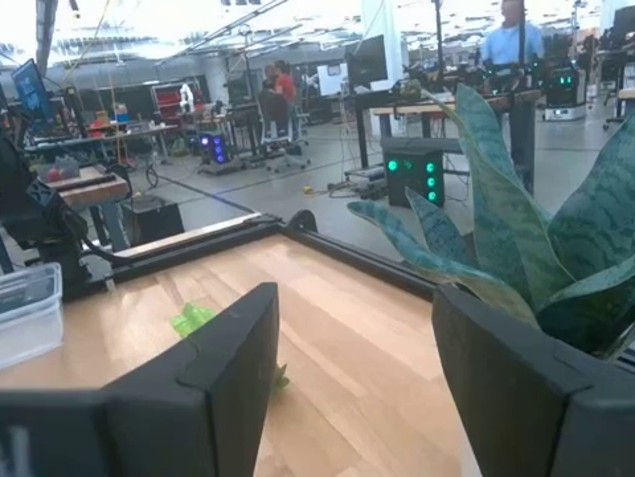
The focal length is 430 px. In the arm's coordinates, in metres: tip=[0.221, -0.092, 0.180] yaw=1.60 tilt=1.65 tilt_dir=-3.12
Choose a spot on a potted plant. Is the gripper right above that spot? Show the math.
Potted plant: pixel (627, 269)
Spot straight below the gripper: below the picture
Error right in the picture ~ 0.099 m
Error up in the picture ~ 0.047 m
Picture right, in the arm's axes = (cos(yaw), sin(yaw)) = (cos(1.60), sin(1.60)) = (-0.029, 1.000)
Picture up, in the arm's axes = (-sin(yaw), cos(yaw)) = (-1.000, -0.029)
Move = error right * picture right + error up * picture up = 0.099 * (-0.029, 1.000) + 0.047 * (-1.000, -0.029) = (-0.050, 0.098) m
Target = tip + move = (0.221, -0.092) + (-0.050, 0.098) = (0.171, 0.006) m
Distance to move = sqrt((-0.050)**2 + 0.098**2) = 0.110 m
Lined up (within 0.02 m)? 0.110 >= 0.02, so no
